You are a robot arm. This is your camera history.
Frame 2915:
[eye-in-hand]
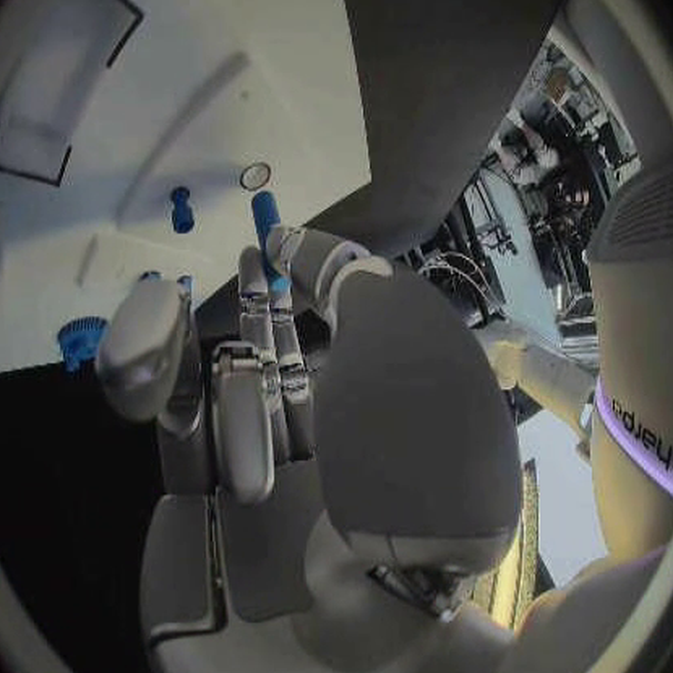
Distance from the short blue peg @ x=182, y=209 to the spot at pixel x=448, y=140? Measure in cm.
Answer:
About 26 centimetres
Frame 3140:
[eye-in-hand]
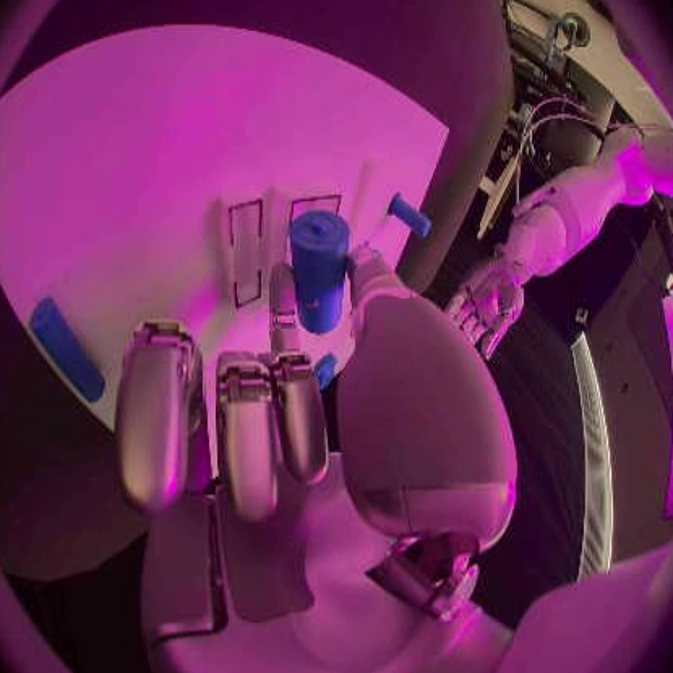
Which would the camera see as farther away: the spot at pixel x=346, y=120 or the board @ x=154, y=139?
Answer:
The spot at pixel x=346, y=120
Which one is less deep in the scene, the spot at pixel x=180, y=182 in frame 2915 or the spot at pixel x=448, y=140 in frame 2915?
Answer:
The spot at pixel x=180, y=182 in frame 2915
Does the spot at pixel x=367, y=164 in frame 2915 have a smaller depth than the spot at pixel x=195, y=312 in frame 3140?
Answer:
No
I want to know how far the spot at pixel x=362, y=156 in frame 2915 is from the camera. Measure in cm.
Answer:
About 17 centimetres
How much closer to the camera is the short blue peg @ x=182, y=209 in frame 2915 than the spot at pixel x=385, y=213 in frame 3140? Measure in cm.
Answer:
12 centimetres
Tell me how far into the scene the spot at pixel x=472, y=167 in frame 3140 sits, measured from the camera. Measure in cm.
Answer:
About 38 centimetres
